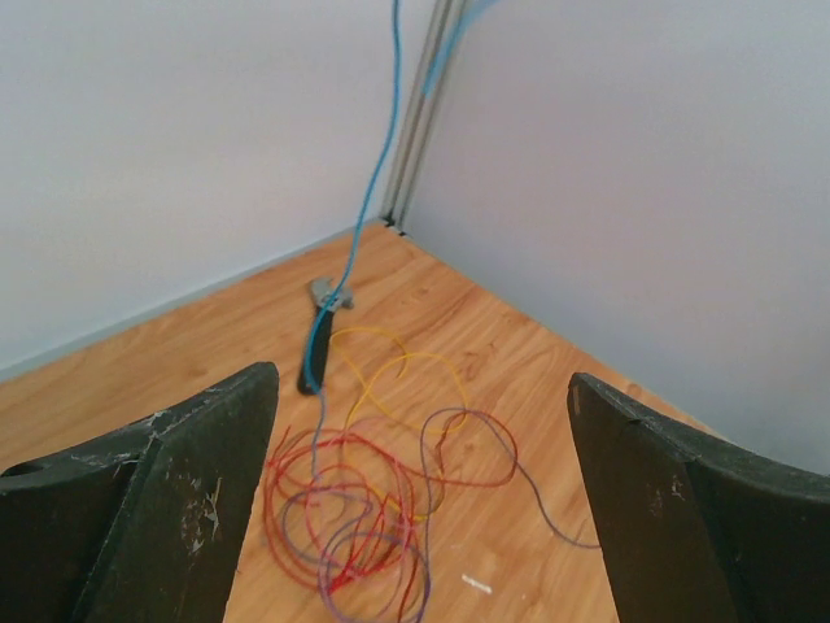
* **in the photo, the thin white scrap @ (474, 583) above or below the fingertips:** below
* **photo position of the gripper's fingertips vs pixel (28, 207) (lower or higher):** lower
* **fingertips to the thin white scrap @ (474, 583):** 330 mm
